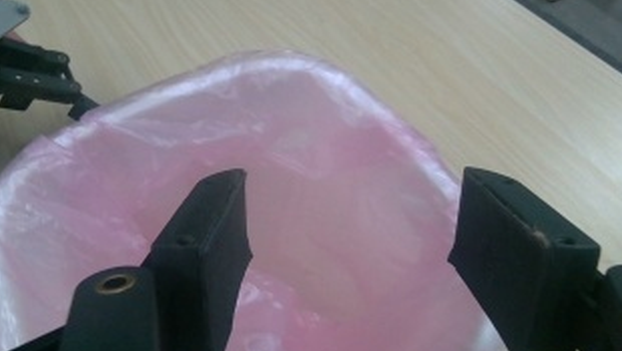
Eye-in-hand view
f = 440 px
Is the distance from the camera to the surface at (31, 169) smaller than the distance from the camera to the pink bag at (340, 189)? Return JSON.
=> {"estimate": true}
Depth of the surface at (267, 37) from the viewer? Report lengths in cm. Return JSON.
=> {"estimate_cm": 40.9}
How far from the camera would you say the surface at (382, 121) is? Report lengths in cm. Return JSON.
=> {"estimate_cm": 14.7}
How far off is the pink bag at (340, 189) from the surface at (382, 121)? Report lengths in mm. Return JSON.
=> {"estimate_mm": 35}
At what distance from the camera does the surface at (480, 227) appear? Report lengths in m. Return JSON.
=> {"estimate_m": 0.089}
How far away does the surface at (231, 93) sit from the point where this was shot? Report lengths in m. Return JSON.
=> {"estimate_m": 0.154}
